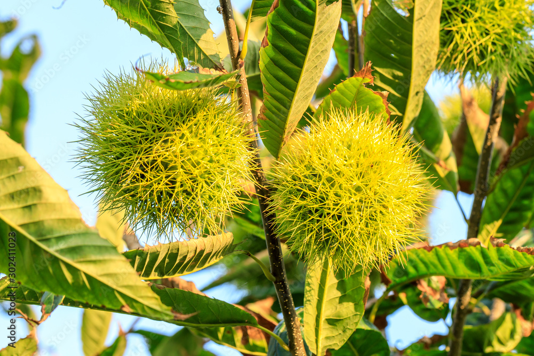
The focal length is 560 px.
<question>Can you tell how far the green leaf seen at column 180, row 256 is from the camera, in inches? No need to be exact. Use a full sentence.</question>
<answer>The green leaf seen at column 180, row 256 sits 10 in from the camera.</answer>
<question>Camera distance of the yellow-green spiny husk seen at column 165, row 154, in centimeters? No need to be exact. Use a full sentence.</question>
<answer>Seen from the camera, the yellow-green spiny husk seen at column 165, row 154 lies at a depth of 23 cm.</answer>
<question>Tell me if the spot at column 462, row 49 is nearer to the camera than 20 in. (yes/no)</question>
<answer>Yes.</answer>
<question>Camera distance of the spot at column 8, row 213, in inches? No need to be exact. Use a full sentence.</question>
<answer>Seen from the camera, the spot at column 8, row 213 lies at a depth of 8 in.</answer>
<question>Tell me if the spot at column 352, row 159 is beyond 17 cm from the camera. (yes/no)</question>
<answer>Yes.</answer>
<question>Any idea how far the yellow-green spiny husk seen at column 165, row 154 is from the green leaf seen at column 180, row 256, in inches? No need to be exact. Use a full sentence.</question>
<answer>The green leaf seen at column 180, row 256 lies at a distance from the yellow-green spiny husk seen at column 165, row 154 of about 2 in.</answer>
